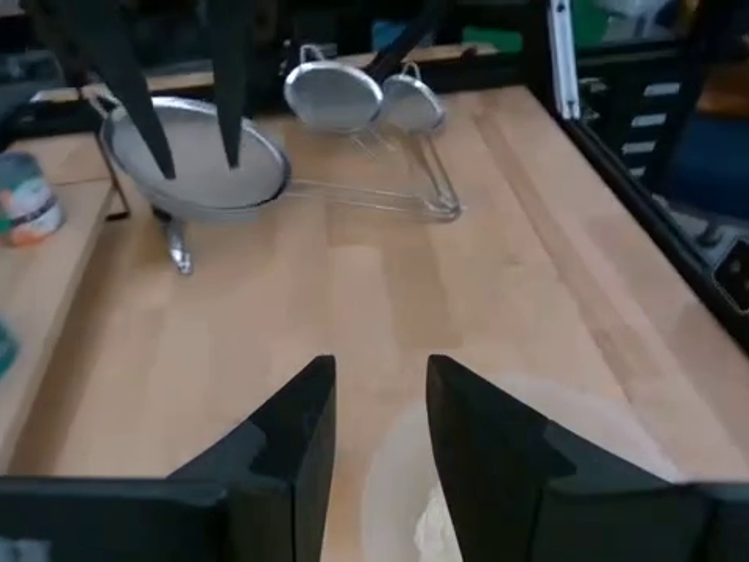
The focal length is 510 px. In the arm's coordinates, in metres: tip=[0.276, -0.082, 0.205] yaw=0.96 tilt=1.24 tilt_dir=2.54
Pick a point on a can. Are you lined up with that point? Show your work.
Can: at (10, 195)
Going straight down, the gripper lands: below the picture
Error right in the picture ≈ -0.278 m
Error up in the picture ≈ 0.290 m
Picture right, in the arm's axes = (cos(yaw), sin(yaw)) = (cos(0.96), sin(0.96)) = (0.574, 0.819)
Picture up, in the arm's axes = (-sin(yaw), cos(yaw)) = (-0.819, 0.574)
Move = error right * picture right + error up * picture up = -0.278 * (0.574, 0.819) + 0.290 * (-0.819, 0.574) = (-0.397, -0.061) m
Goal = tip + move = (0.276, -0.082) + (-0.397, -0.061) = (-0.121, -0.143) m
Distance to move = sqrt((-0.397)^2 + (-0.061)^2) = 0.402 m
Lined up (within 0.02 m)? 0.402 >= 0.02, so no
